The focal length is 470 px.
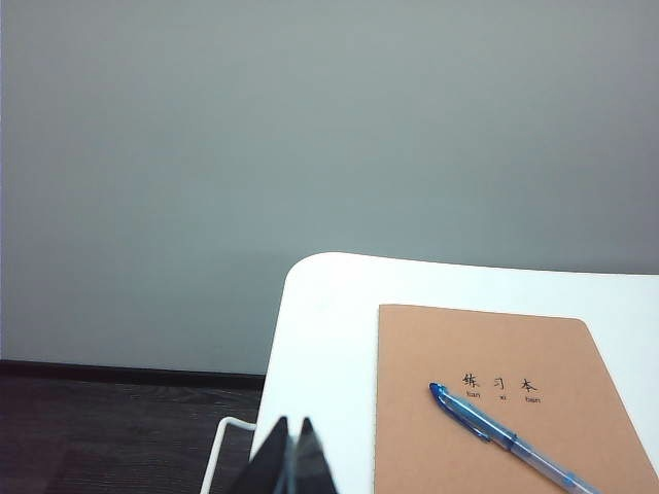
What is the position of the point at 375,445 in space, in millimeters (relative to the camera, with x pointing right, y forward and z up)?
(25, 313, -131)

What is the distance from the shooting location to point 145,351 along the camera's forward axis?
3.736ft

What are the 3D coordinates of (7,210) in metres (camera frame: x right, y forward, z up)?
(-0.635, 0.902, 0.073)

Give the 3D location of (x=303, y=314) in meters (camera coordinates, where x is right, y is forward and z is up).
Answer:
(-0.031, 0.418, -0.059)

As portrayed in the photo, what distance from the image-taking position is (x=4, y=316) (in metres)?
1.094

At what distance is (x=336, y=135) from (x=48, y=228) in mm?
606

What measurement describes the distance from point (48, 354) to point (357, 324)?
42.60 inches

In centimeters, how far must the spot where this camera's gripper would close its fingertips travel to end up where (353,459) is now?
23.3

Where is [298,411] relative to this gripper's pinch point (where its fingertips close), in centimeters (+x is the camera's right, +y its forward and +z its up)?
(-1.9, 23.9, -7.8)

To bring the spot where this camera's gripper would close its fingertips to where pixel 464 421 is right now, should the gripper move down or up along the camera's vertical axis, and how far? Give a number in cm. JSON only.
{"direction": "down", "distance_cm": 8.2}

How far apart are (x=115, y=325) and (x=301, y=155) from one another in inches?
25.08

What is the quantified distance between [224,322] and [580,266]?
0.744 m

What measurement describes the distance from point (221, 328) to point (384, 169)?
544 millimetres

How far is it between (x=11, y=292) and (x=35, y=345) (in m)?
0.179

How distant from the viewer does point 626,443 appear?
317 millimetres

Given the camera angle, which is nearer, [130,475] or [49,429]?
[130,475]

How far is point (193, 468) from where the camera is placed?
102.0 cm

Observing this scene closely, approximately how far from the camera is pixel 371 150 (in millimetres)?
780

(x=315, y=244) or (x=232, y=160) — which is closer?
(x=232, y=160)

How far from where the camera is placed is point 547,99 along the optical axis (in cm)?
71.1

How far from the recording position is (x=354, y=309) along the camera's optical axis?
425 millimetres

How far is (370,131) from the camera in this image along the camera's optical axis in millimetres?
760

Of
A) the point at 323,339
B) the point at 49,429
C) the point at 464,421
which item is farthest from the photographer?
the point at 49,429

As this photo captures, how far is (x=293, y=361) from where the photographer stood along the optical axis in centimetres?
37.2

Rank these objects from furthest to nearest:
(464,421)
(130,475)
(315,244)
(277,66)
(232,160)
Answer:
1. (130,475)
2. (315,244)
3. (232,160)
4. (277,66)
5. (464,421)

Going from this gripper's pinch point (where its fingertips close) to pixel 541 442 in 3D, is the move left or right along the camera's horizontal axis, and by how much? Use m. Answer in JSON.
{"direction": "right", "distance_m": 0.146}

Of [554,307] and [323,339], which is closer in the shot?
[323,339]
